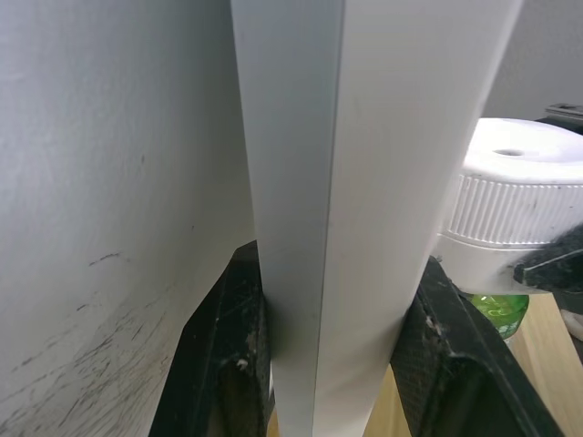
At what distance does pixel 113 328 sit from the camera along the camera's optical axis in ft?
0.289

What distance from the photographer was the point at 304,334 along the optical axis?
0.068 m

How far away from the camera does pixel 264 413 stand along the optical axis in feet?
0.215

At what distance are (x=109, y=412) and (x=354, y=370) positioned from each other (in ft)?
0.223

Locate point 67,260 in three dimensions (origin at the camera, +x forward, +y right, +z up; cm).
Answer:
(7.2, -4.4, -0.9)

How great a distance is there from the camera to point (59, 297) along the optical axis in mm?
73

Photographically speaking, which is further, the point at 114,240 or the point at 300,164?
the point at 114,240

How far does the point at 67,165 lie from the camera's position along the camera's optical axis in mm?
66

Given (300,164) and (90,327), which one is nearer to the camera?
(300,164)

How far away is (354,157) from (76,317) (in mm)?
69

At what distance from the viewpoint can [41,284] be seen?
6.8 centimetres

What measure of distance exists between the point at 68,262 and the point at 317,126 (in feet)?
0.188

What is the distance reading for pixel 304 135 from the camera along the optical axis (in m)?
0.051

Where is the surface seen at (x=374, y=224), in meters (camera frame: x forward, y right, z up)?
(0.055, 0.013, -0.001)

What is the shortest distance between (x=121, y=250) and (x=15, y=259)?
0.075ft

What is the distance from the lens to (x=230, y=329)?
0.197ft

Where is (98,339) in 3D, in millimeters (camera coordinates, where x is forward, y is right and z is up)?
(85, -46, -30)

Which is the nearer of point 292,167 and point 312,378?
point 292,167

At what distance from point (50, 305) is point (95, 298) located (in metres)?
0.010

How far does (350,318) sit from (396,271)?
1.2 centimetres

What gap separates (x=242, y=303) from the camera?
0.211ft
